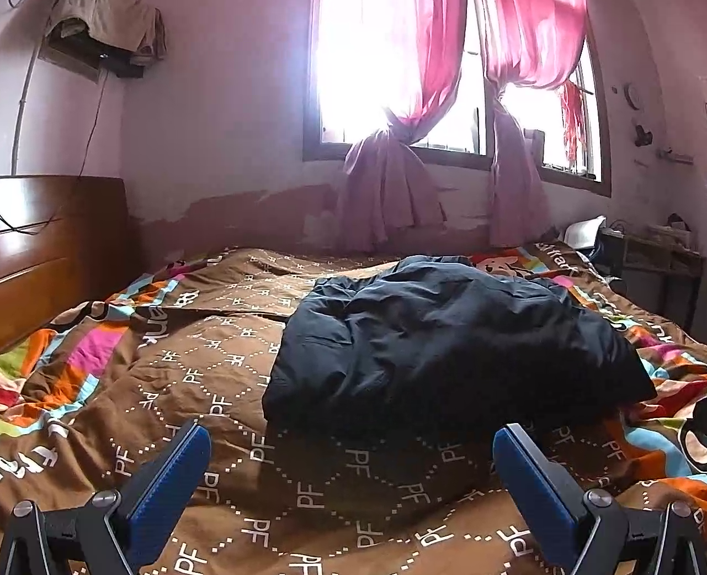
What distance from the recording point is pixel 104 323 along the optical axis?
654 millimetres

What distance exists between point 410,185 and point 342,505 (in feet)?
4.50

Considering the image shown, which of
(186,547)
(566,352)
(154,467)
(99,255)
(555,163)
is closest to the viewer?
(154,467)

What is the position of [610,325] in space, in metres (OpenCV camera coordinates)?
(0.398, 0.045, 0.415)

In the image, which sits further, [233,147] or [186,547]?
[233,147]

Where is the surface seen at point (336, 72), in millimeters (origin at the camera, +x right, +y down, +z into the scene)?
(-77, -1021, 1370)

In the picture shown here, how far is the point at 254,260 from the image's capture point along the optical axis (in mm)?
1127

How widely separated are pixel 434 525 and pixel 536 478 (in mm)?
216

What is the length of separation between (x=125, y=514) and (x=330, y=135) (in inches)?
63.08

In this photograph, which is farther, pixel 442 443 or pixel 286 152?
pixel 286 152

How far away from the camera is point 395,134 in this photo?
1435 millimetres

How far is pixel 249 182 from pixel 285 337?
1.24 m

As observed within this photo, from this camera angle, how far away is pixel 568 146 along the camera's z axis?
5.151 ft

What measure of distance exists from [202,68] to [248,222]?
2.774 ft

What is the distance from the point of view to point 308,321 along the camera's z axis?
1.390 ft

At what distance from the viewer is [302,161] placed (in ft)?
4.75

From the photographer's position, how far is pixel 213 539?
221 millimetres

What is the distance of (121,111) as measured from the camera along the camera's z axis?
4.117ft

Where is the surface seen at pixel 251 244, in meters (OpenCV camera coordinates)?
(-0.462, -0.203, 1.505)

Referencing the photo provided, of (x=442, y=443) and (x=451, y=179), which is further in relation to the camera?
(x=451, y=179)

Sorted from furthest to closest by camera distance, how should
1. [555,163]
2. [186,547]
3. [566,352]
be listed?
[555,163]
[566,352]
[186,547]

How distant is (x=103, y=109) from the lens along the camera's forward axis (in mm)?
1093

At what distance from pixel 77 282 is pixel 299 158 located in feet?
3.45
